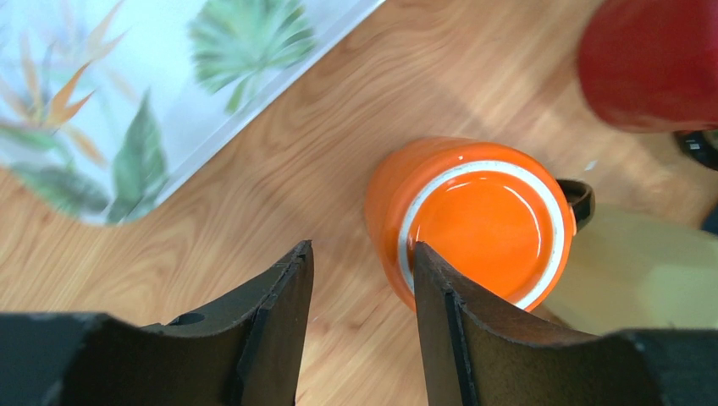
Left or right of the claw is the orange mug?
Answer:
Right.
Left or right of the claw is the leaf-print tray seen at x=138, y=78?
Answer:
Left.
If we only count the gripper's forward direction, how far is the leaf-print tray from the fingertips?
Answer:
Approx. 10.5 centimetres.
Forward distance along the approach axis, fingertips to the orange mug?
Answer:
Approx. 1.5 centimetres.
